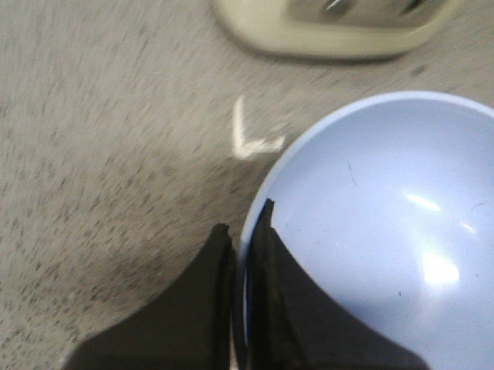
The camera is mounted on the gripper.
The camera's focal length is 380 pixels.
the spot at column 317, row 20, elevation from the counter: 6 cm
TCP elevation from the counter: 10 cm
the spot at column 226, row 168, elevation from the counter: 0 cm
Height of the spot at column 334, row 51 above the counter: 3 cm
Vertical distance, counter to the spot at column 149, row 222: 0 cm
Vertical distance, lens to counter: 22 cm
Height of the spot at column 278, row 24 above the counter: 5 cm
